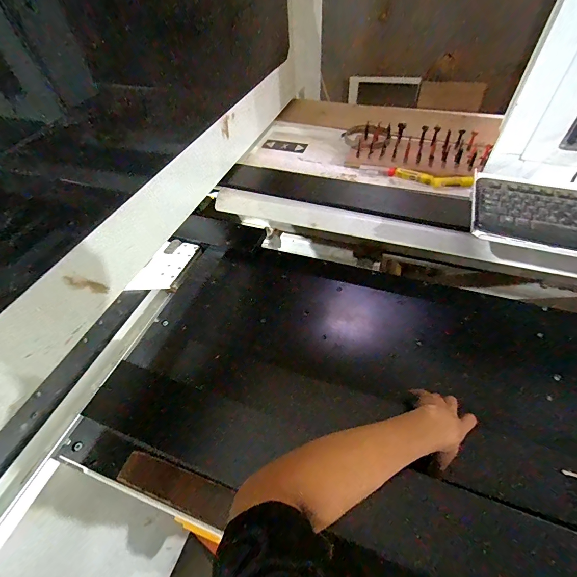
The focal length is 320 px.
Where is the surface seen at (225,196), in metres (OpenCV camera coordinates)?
(-0.163, -0.238, 0.828)

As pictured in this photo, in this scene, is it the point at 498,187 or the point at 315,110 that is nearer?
the point at 498,187

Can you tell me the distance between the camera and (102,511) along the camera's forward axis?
699 mm

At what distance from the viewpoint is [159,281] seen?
0.80m

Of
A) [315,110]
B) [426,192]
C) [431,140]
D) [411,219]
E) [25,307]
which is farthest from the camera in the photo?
[315,110]

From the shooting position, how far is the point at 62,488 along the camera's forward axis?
0.62 m

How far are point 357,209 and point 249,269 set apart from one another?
0.30m

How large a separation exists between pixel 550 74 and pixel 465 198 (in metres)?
0.27

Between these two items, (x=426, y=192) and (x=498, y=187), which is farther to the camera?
(x=426, y=192)

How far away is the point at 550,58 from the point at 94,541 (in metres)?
1.28

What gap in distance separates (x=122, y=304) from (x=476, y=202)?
2.655 feet

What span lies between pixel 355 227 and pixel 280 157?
14.98 inches

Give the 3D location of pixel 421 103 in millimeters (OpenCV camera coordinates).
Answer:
(984, -1376, 2382)

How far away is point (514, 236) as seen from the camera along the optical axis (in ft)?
1.81

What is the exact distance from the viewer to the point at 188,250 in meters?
0.87

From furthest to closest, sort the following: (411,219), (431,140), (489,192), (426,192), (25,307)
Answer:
(431,140), (426,192), (411,219), (489,192), (25,307)

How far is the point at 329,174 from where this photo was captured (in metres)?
0.89

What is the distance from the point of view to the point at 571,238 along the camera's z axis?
53.3 centimetres

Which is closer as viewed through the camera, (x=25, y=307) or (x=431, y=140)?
(x=25, y=307)

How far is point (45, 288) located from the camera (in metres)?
0.47

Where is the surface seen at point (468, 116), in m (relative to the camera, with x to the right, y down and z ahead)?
(0.603, -0.576, 1.075)

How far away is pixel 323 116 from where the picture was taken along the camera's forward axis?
1.10 meters

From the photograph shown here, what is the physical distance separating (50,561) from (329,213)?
35.22 inches
